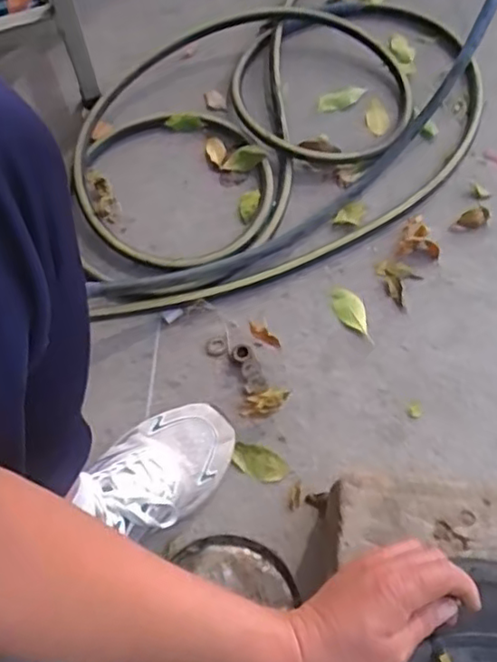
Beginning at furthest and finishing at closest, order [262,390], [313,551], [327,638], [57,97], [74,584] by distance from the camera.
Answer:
[57,97], [262,390], [313,551], [327,638], [74,584]

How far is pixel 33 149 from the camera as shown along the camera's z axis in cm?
29.4

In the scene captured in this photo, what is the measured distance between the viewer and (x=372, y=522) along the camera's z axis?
0.553m

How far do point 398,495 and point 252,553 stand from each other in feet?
0.554

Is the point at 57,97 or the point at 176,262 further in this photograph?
the point at 57,97

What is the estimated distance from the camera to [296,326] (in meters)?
0.745

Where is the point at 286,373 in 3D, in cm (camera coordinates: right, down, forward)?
(4.2, 4.7, 71.9)

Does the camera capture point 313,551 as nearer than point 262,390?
Yes

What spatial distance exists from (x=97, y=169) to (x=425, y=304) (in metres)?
0.445

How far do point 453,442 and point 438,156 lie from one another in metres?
0.384

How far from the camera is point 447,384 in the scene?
0.721 m

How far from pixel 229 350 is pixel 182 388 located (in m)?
0.069

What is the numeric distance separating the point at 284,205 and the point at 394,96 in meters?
0.254

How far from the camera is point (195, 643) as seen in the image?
0.386m

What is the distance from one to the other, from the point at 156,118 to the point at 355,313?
1.268 feet

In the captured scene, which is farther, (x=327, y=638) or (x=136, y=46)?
(x=136, y=46)

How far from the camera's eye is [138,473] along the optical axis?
0.606 m

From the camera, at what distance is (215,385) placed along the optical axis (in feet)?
2.365

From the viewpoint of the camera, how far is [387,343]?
742 mm

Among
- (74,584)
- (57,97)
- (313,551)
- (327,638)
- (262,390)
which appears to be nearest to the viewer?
(74,584)

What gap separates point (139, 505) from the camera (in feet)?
1.913

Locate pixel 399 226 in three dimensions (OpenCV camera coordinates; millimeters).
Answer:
(187, -130, 791)

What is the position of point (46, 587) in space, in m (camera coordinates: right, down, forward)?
(-0.103, 0.131, 0.338)
